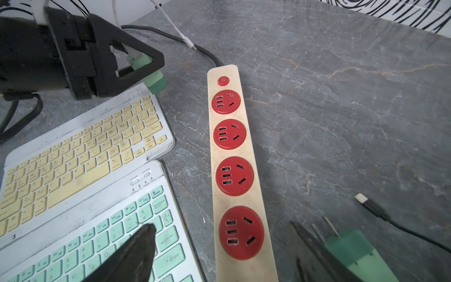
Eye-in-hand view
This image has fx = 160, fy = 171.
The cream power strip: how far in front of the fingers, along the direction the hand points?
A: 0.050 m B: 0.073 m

B

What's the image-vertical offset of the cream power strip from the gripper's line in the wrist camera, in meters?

Up: 0.001 m.

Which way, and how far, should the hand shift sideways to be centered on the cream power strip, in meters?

Right: 0.010 m.

